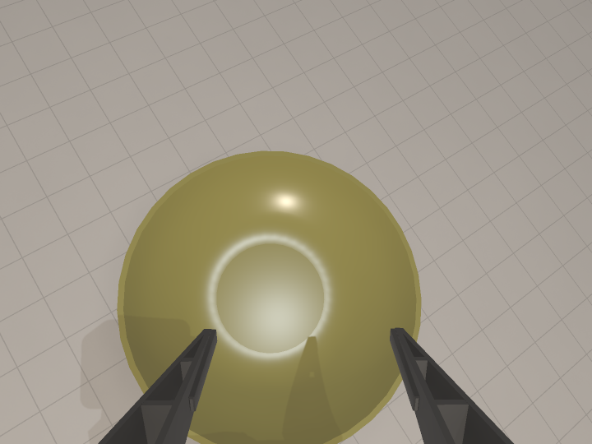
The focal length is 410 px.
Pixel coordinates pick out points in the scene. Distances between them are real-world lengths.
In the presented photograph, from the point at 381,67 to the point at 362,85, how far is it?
0.02m

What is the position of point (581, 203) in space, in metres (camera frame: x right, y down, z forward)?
(0.215, -0.014, 0.310)

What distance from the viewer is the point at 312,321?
25.3cm

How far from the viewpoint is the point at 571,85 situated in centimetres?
33.8

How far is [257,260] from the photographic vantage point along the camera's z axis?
10.11 inches

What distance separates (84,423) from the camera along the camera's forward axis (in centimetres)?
22.4

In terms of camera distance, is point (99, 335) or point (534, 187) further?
point (534, 187)

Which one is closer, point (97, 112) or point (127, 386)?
point (127, 386)

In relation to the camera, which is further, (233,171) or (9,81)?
(9,81)

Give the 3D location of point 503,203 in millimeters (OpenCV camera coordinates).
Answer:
(151, -13, 300)

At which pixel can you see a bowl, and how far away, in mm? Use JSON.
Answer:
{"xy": [272, 298], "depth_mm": 252}

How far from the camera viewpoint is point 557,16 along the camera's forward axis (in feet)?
1.17

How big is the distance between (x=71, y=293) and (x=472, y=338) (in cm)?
25.0

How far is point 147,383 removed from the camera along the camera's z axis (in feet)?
0.65

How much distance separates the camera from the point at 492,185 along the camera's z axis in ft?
0.99

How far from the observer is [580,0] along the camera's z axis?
0.36m

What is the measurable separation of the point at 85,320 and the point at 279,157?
145mm

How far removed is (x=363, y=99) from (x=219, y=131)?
0.11 metres
